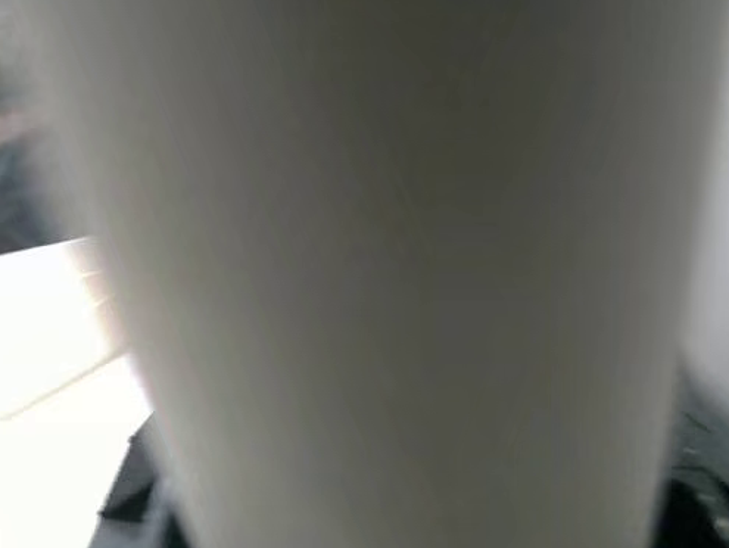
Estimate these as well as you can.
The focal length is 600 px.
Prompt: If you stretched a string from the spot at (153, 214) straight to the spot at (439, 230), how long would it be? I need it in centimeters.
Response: Approx. 2.3 cm

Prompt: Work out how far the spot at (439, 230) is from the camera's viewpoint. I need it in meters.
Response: Approx. 0.046 m

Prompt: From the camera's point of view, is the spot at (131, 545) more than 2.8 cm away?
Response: Yep

